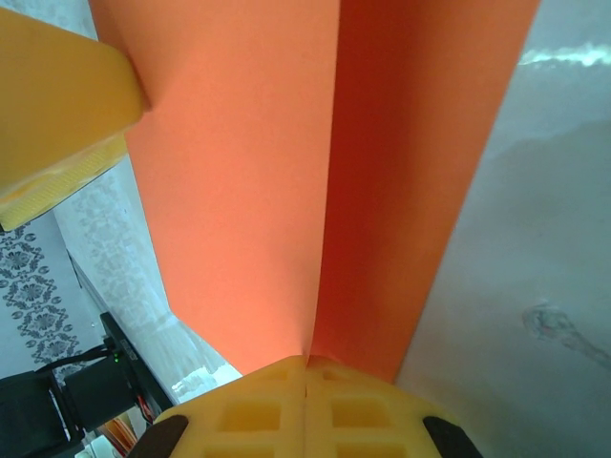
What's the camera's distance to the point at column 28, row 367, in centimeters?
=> 62.0
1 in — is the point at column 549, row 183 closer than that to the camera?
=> No
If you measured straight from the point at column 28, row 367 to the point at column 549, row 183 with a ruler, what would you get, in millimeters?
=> 791
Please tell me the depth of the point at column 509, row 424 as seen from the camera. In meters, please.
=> 0.068
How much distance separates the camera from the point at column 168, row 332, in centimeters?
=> 24.7
